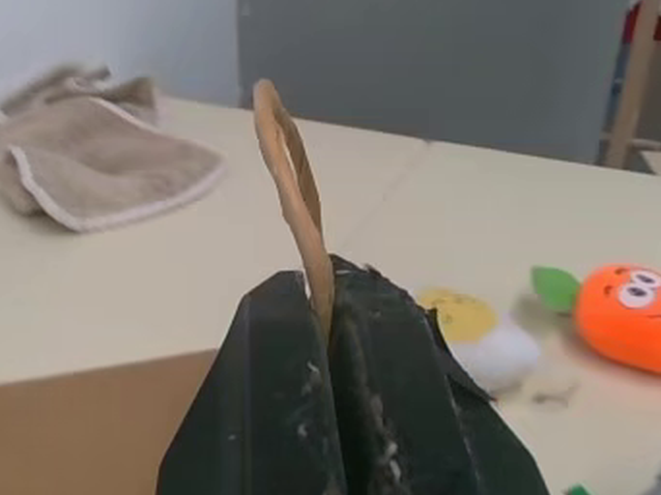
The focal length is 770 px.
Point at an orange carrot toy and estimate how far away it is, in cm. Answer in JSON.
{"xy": [642, 320], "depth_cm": 40.5}
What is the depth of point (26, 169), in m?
0.59
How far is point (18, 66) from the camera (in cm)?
72.9
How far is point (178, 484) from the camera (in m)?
0.06
